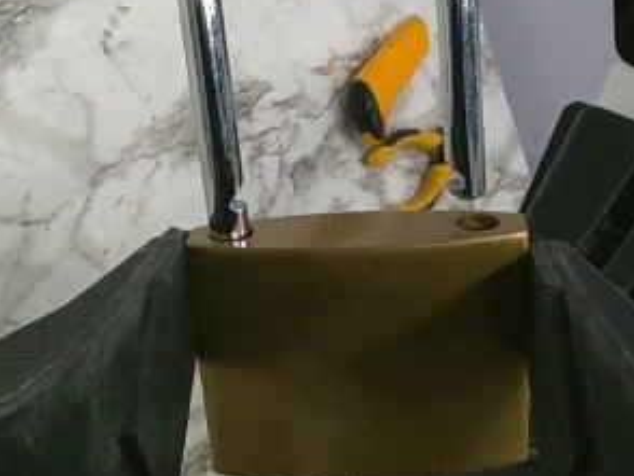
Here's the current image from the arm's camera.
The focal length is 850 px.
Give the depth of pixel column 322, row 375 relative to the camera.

5.5 in

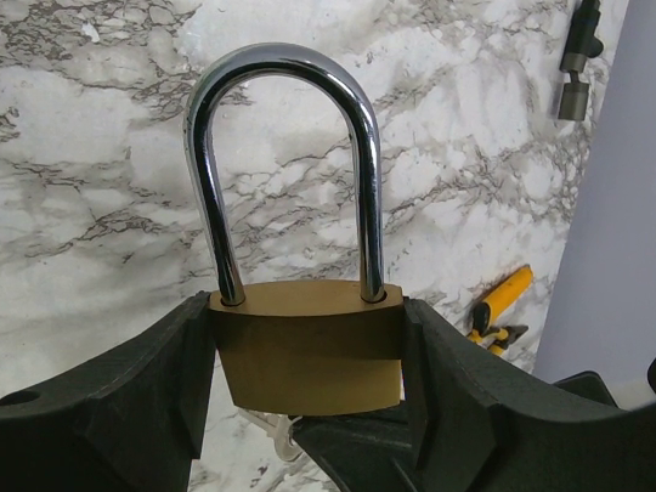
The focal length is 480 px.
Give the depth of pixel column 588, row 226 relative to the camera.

27.1 in

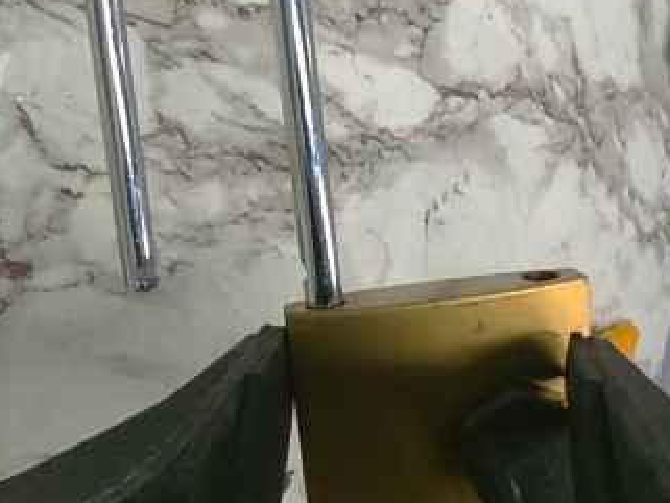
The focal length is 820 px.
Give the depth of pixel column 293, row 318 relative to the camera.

5.5 in

